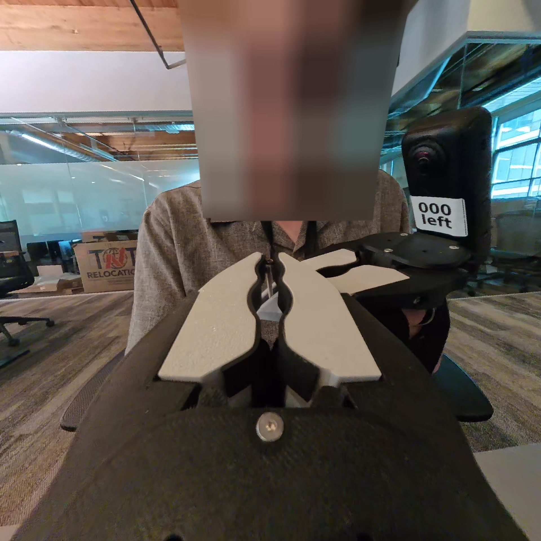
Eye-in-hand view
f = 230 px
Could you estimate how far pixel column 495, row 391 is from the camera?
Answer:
124.7 centimeters
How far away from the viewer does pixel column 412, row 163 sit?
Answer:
15.8 centimeters
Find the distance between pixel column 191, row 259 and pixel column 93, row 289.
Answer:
403.1 centimeters
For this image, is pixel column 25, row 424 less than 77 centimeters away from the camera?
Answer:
No
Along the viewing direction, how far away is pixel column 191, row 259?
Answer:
31.5 centimeters
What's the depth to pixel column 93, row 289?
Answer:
341.5 centimeters
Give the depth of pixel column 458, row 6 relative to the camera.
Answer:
194.0 centimeters
